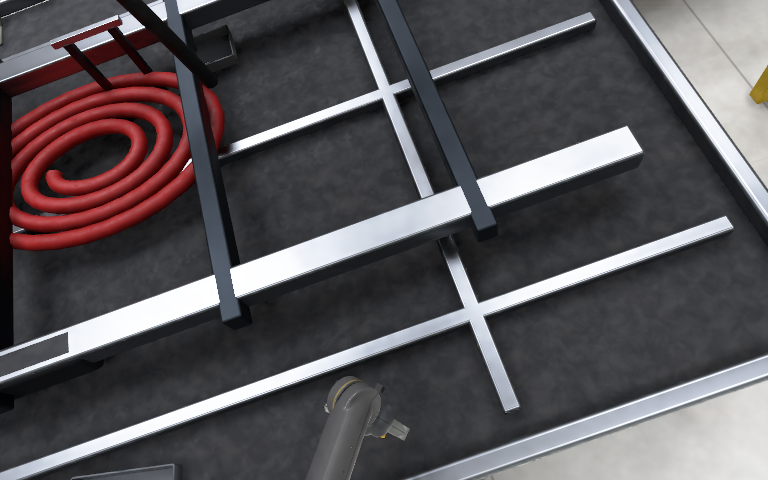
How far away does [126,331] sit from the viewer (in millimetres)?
1505

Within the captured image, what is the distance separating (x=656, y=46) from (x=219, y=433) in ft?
5.606

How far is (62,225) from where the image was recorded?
1.774 metres

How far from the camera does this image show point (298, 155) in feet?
6.183

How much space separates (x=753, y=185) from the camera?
59.16 inches

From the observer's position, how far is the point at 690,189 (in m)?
1.601

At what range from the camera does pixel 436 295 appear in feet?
5.269

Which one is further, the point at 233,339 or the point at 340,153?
the point at 340,153

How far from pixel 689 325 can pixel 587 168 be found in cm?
47.9

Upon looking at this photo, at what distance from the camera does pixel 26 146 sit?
6.362ft

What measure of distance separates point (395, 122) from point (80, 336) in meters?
1.098

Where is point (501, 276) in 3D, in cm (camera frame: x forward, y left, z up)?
(159.5, -33.0, -10.2)

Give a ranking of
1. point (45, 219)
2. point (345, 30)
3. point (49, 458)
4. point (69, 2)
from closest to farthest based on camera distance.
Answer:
point (49, 458), point (45, 219), point (345, 30), point (69, 2)

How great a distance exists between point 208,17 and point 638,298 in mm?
1680

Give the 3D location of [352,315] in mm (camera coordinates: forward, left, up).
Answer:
(1625, 90, -216)

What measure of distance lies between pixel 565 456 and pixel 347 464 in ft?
4.955

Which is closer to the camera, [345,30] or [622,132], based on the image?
[622,132]

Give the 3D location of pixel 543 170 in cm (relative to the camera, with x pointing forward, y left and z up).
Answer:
(148.3, -41.6, 18.1)

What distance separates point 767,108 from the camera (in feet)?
8.716

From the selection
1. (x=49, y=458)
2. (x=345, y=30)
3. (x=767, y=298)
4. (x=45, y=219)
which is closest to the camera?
(x=767, y=298)

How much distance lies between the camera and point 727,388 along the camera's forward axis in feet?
4.330

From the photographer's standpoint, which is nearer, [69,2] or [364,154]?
[364,154]

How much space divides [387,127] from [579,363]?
36.90 inches
